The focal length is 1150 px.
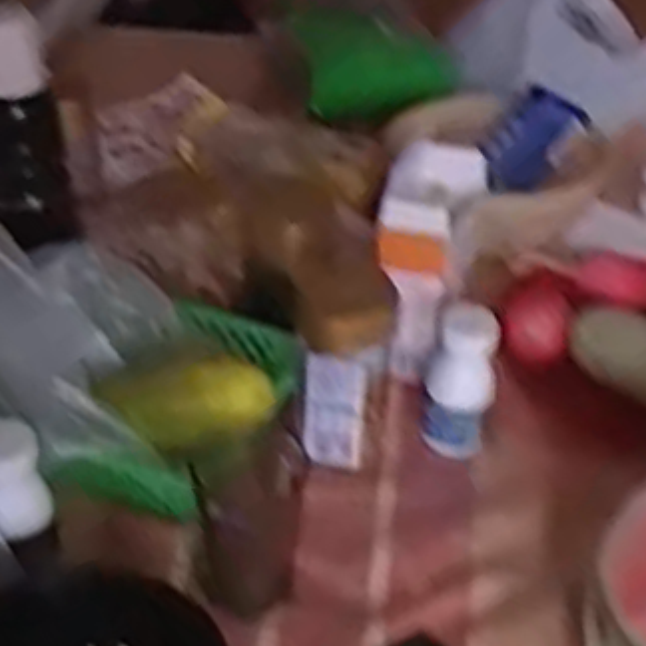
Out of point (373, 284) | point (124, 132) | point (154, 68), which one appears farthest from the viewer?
point (154, 68)

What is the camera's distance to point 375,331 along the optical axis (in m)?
0.773

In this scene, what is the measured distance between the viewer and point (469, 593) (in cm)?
75.2

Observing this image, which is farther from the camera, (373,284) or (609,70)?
(609,70)

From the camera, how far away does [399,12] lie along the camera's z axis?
2.316m

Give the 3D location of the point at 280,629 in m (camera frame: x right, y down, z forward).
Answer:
(-0.027, 0.193, 0.719)

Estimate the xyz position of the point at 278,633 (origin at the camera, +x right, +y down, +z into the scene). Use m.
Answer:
(-0.028, 0.194, 0.716)

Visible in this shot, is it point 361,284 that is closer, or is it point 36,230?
point 361,284

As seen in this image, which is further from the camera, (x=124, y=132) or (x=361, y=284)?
(x=124, y=132)

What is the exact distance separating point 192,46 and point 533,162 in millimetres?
525

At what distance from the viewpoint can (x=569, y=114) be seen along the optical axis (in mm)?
1109

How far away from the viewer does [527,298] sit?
36.61 inches

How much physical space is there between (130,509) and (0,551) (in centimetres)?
10.0

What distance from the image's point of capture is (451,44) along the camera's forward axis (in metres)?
1.283

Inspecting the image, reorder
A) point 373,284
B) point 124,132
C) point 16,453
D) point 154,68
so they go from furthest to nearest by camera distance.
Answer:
point 154,68 → point 124,132 → point 373,284 → point 16,453

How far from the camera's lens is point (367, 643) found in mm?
717

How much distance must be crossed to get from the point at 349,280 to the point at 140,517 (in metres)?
0.217

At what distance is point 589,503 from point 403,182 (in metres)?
0.264

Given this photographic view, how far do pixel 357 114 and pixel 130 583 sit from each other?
2.422 feet

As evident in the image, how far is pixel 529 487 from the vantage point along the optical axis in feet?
2.696

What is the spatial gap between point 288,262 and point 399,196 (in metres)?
0.098

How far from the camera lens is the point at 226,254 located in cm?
109.7

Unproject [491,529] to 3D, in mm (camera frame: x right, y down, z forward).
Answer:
(116, 142, 793)
